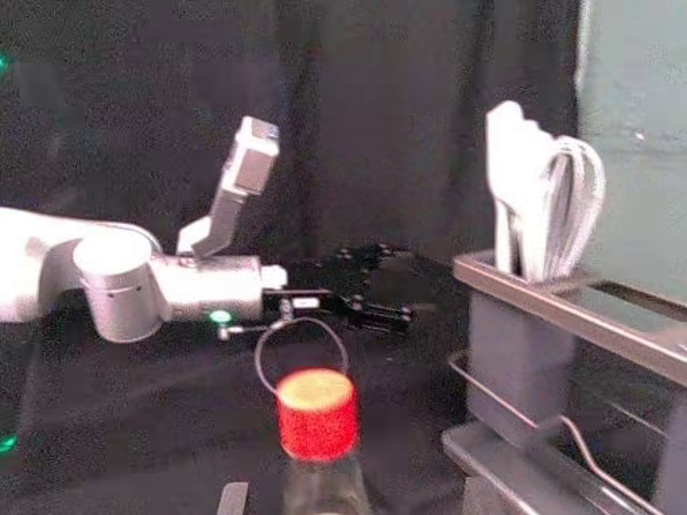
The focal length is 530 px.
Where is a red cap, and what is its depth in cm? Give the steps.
Position in the image: (317, 402)
Edges: (317, 368), (317, 460)
Size in the image = 460 - 368 = 92 px
Real size ≈ 3.5 cm
Depth = focal length × real size / size in the image = 530 × 3.5 / 92 = 20.2 cm
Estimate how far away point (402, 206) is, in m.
0.936
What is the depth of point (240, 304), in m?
0.446
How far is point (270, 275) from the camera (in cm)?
45.9
